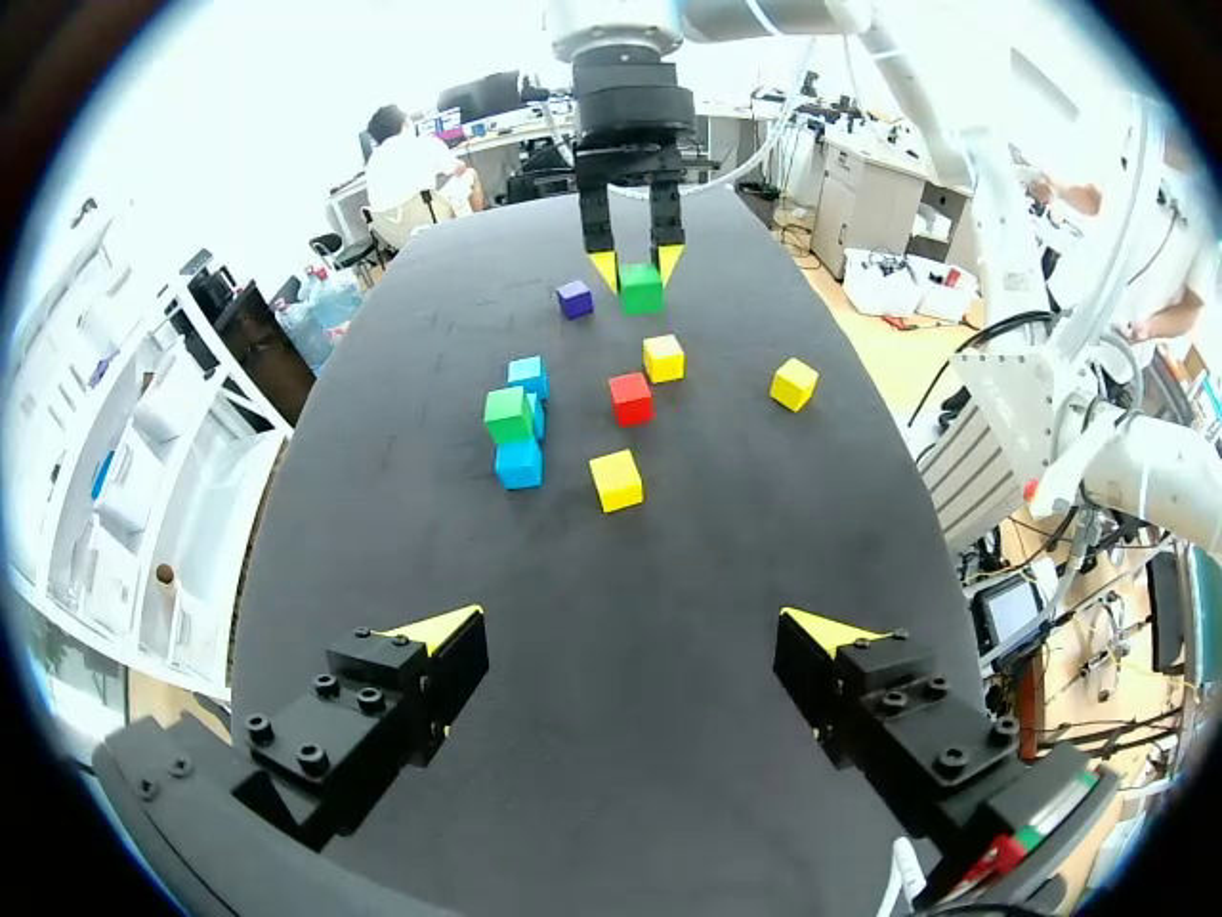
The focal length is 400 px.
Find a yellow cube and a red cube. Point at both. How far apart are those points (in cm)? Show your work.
Yellow cube: at (617, 478), depth: about 28.5 cm
Red cube: at (631, 390), depth: about 32.8 cm
Gap across the image: about 7.2 cm
Depth gap = 32.8 - 28.5 = 4.3 cm
Distance = sqrt(gap across the image^2 + depth gap^2) = sqrt(7.2^2 + 4.3^2) = 8.4 cm
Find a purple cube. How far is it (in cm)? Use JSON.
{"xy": [575, 297], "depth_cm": 41.3}
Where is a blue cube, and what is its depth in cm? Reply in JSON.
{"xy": [520, 459], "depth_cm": 29.9}
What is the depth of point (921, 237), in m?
1.519
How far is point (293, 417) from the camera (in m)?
1.412
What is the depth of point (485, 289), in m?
0.495
